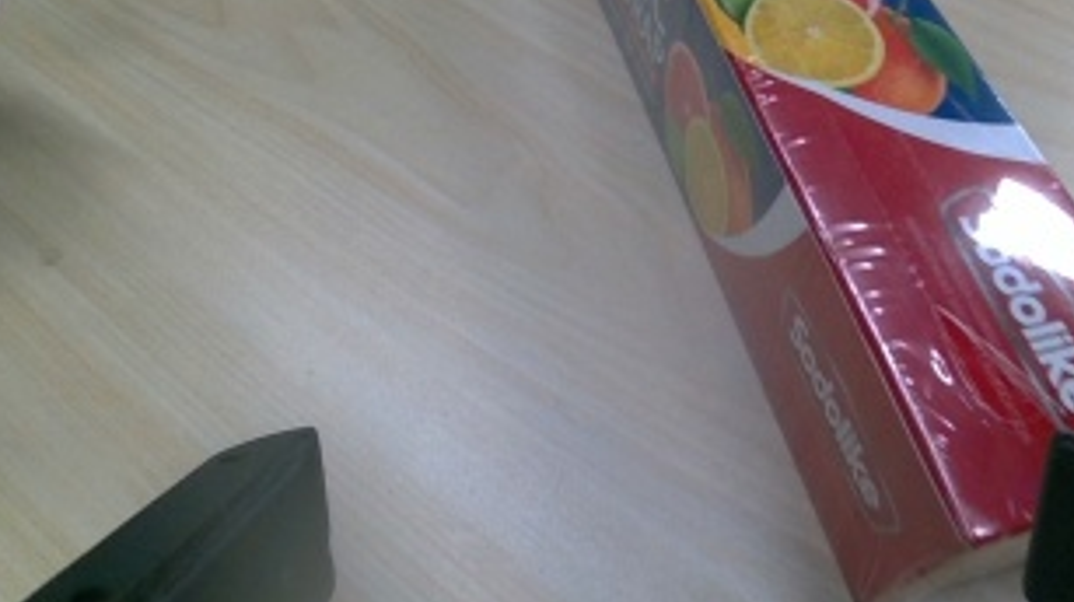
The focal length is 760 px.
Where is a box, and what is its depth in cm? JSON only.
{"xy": [956, 334], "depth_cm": 13.0}
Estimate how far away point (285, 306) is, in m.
0.193
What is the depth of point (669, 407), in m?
0.180
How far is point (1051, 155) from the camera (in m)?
0.214
